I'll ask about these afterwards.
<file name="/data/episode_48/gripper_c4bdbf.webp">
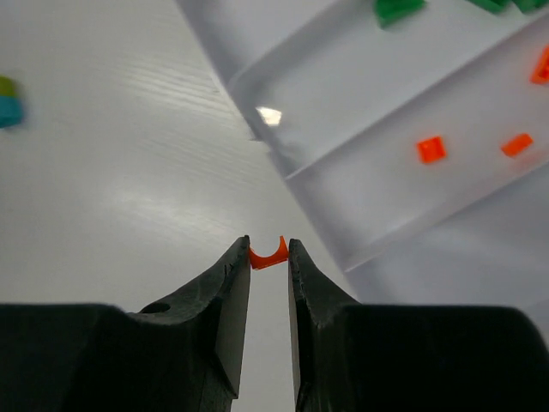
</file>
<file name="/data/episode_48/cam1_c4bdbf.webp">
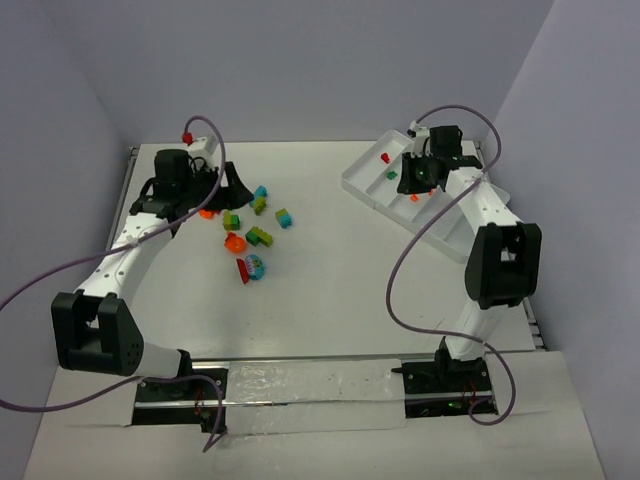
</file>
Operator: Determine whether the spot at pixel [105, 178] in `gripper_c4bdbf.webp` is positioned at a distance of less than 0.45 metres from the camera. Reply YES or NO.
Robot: YES.
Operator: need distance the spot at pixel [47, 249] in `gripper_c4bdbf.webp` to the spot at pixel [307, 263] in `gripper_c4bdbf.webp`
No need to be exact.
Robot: 0.34 metres.
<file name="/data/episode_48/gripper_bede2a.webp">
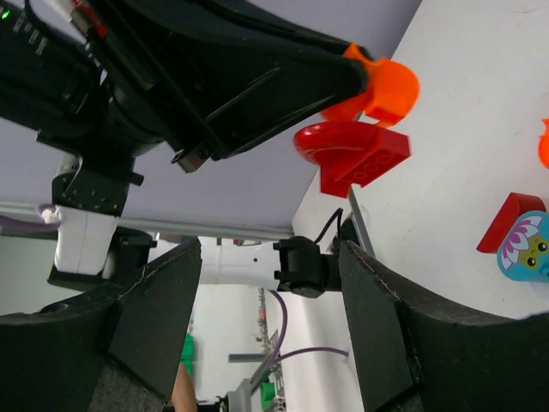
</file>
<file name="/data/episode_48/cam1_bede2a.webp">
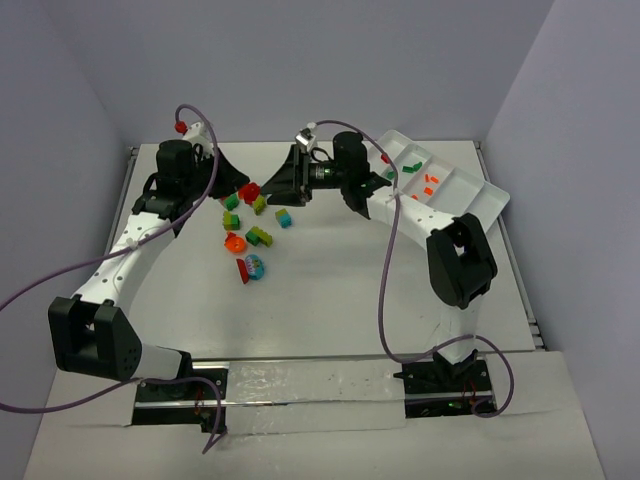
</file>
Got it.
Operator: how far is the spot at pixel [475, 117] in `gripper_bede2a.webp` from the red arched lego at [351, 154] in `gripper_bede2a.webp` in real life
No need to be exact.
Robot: 0.31 metres.
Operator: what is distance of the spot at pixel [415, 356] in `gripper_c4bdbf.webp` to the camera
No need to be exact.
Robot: 0.03 metres.
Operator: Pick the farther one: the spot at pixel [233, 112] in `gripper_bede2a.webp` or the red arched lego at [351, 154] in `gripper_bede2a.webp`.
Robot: The spot at pixel [233, 112] in `gripper_bede2a.webp`.
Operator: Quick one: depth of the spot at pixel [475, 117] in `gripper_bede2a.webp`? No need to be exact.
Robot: 0.38 metres.
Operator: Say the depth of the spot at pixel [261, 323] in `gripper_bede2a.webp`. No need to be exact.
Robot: 2.42 metres.
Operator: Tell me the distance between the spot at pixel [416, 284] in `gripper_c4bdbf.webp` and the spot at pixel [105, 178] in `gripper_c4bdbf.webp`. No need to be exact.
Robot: 0.29 metres.
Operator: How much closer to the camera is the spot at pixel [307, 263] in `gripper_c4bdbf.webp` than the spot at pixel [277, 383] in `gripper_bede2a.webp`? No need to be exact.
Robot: 0.80 metres.
